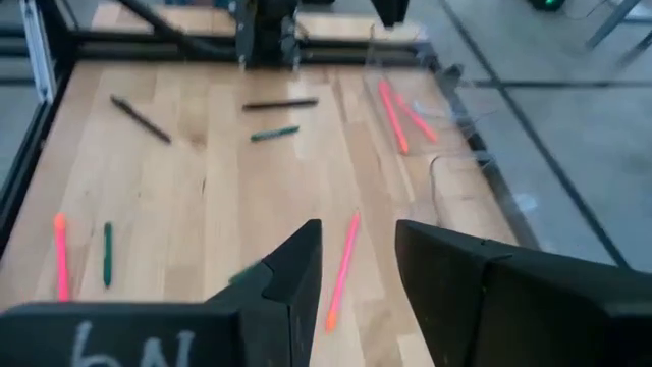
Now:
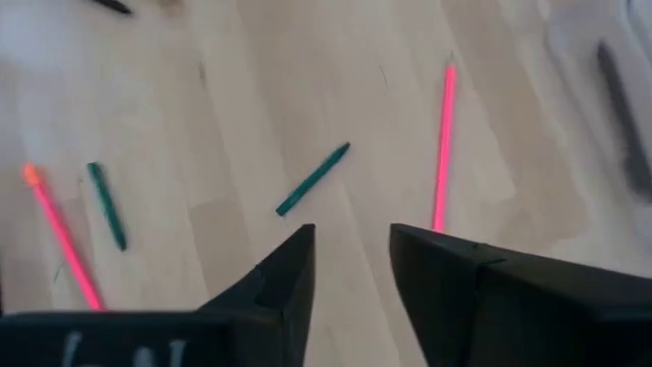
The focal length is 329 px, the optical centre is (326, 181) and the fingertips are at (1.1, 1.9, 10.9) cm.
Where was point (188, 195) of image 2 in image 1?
[170, 259]
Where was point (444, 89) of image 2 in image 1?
[350, 226]
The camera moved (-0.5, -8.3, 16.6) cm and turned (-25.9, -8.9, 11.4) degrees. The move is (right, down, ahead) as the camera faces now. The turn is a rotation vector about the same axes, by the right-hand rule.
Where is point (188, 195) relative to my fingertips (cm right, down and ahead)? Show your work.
Same point in image 1: (170, 259)
Lens distortion: small
Corrected for the turn = (170, 259) rotated by (25.9, 8.9, -11.4) degrees = (234, 131)
Parallax in y = 131 − 195 = -64 px
Pixels from centre = 131 − 181 = -50 px
Depth = (focal length × move down − pixels from centre × move ahead) ÷ parallax = (329 × (-8.3) − (-50) × 16.6) ÷ (-64) = (-2730.7 − (-830)) ÷ (-64) = -1900.7 ÷ (-64) = 29.7 cm
Right of the camera = (x − centre x) × depth ÷ focal length = (188 − 326) × 29.7 ÷ 329 = -12.5 cm
Down from the camera = (y − centre y) × depth ÷ focal length = (195 − 181) × 29.7 ÷ 329 = 1.3 cm
From the fingertips = (right, down, depth) − fingertips = (-12.5, 1.3, 29.7) − (1.1, 1.9, 10.9) = (-13.6, -0.6, 18.8) cm
Between the fingers? no
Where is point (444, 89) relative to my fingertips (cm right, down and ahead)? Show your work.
Same point in image 1: (350, 226)
Lens distortion: small
Corrected for the turn = (350, 226) rotated by (25.9, 8.9, -11.4) degrees = (399, 62)
Parallax in x = 399 − 444 = -45 px
Pixels from centre = 399 − 326 = 73 px
Depth = (focal length × move right − pixels from centre × move ahead) ÷ parallax = (329 × (-0.5) − 73 × 16.6) ÷ (-45) = (-164.5 − 1211.8) ÷ (-45) = -1376.3 ÷ (-45) = 30.6 cm
Right of the camera = (x − centre x) × depth ÷ focal length = (444 − 326) × 30.6 ÷ 329 = 11.0 cm
Down from the camera = (y − centre y) × depth ÷ focal length = (89 − 181) × 30.6 ÷ 329 = -8.6 cm
From the fingertips = (right, down, depth) − fingertips = (11.0, -8.6, 30.6) − (1.1, 1.9, 10.9) = (9.9, -10.5, 19.7) cm
Between the fingers? no
